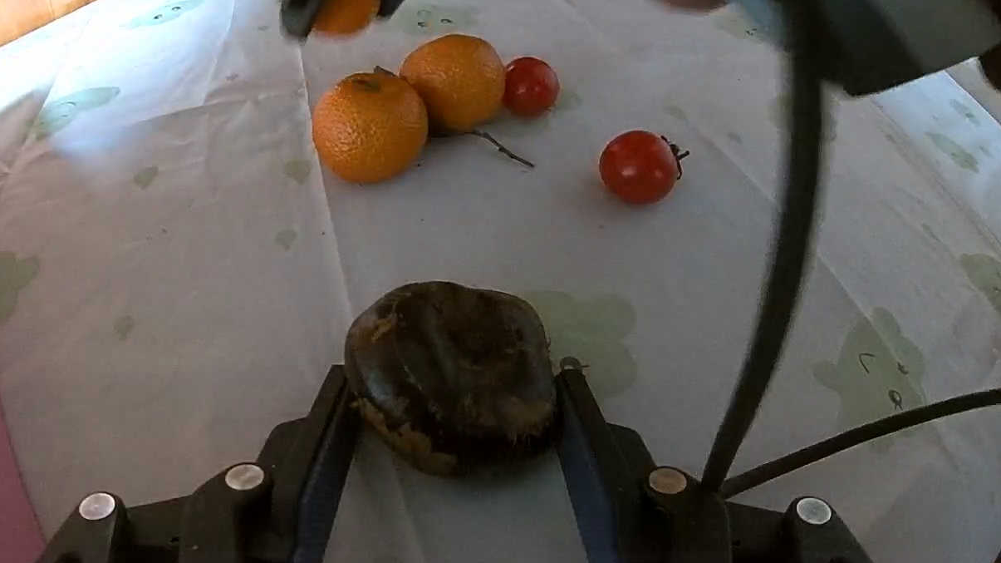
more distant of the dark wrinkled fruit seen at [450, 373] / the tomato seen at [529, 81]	the tomato
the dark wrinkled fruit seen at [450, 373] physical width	4 centimetres
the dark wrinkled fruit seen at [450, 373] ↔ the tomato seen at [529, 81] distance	14 centimetres
